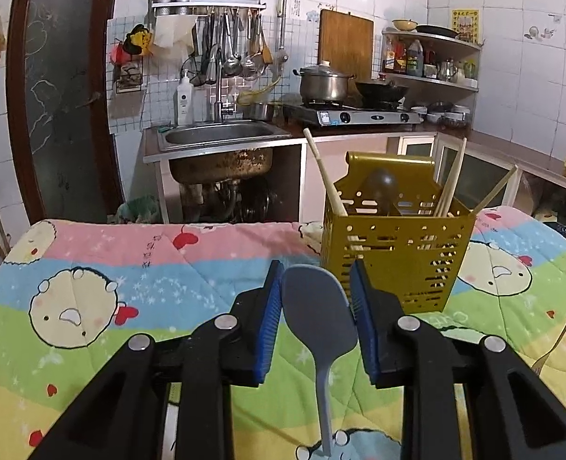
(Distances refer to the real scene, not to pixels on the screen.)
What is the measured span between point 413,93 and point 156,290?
228.7 centimetres

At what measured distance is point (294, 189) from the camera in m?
1.272

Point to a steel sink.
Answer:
(223, 134)

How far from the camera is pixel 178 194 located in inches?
62.38

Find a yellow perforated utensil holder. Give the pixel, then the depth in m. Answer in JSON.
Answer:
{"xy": [396, 260], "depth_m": 0.273}

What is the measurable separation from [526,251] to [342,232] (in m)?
0.389

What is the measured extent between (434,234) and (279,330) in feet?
0.611

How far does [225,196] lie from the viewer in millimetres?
1471

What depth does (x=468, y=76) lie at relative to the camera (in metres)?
1.535

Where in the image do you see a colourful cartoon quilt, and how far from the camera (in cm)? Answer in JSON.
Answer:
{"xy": [129, 274], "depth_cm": 35.7}

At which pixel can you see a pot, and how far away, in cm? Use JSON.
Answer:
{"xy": [323, 87], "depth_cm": 124.3}

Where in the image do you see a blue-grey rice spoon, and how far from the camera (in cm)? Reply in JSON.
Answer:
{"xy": [319, 321], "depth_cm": 11.2}

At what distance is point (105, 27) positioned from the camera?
96.5cm

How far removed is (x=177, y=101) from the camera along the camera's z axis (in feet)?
4.218

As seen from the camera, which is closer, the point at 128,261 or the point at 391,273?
the point at 391,273

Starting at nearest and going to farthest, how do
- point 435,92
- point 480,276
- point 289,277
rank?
point 289,277, point 480,276, point 435,92

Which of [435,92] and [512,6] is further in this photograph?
[435,92]

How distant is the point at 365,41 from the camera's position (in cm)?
158.9

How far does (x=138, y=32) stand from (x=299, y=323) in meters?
1.382

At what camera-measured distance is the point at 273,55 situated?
1379 mm

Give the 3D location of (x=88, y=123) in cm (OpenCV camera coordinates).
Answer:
(-103.2, -50.6, 118.1)

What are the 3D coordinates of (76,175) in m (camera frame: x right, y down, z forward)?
(-1.142, -0.253, 1.271)
